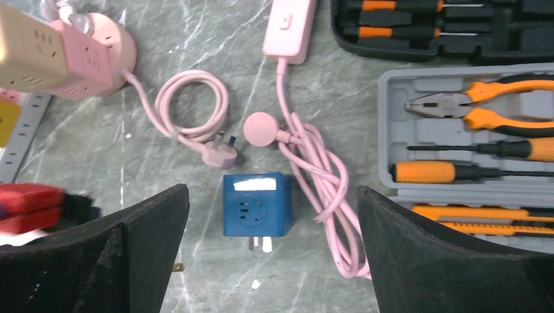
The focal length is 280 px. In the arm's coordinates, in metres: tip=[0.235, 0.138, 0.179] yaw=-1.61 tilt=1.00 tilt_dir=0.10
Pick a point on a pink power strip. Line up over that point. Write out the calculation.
Pink power strip: at (89, 81)
Spot straight below the gripper: (309, 189)
Gap right in the image ≈ -0.239 m
Gap up in the image ≈ 0.119 m
Image right, in the arm's axes = (cos(yaw), sin(yaw)) = (cos(-1.61), sin(-1.61)) = (-0.039, -0.999)
Image up, in the arm's axes = (-sin(yaw), cos(yaw)) = (0.999, -0.039)
Move = gap right × image right + gap up × image up = -0.239 × (-0.039, -0.999) + 0.119 × (0.999, -0.039) = (0.128, 0.234) m
New position = tip + move = (0.235, 0.138) + (0.128, 0.234) = (0.363, 0.372) m
Length of the move = √(0.128² + 0.234²) = 0.267 m
Lined up to begin with (within 0.02 m)? 0.267 ≥ 0.02, so no
